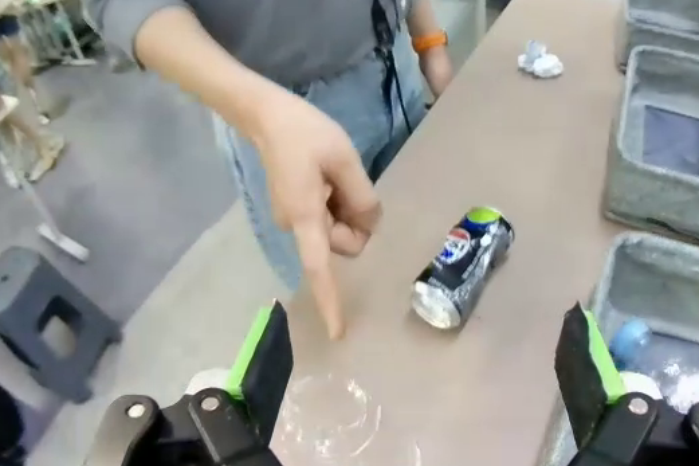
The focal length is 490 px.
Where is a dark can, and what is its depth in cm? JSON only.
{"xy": [446, 290], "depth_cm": 39.7}
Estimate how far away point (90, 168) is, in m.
2.350
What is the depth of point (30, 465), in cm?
114.6
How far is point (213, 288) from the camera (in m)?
1.645
